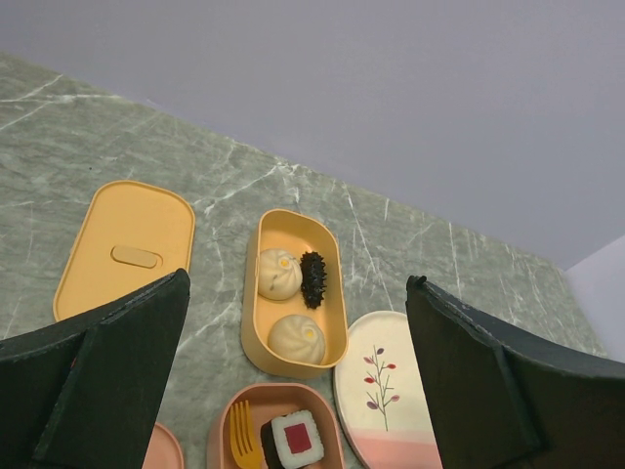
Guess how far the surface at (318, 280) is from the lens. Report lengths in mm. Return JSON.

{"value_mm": 440}

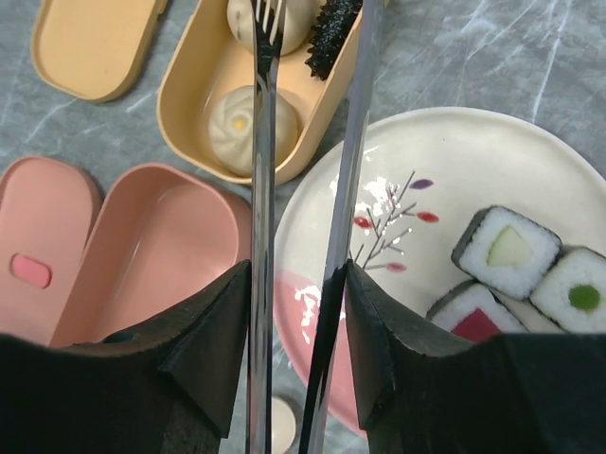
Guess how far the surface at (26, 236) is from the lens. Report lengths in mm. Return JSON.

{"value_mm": 305}

